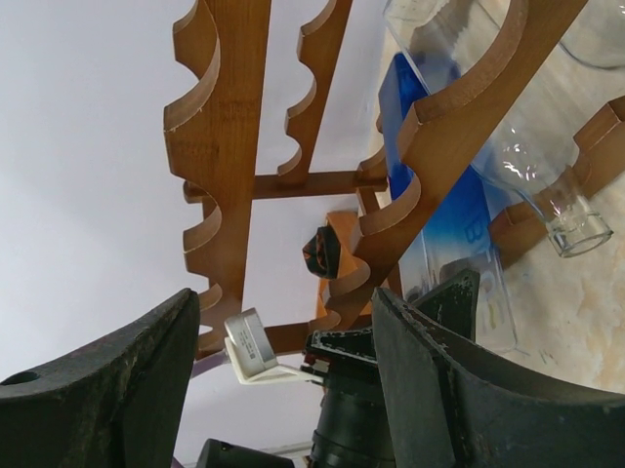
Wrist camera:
<question>Which is nearer to the camera, would you say: the surface at <78, 430> or the rack seen at <225, 127>?</question>
<answer>The surface at <78, 430>.</answer>
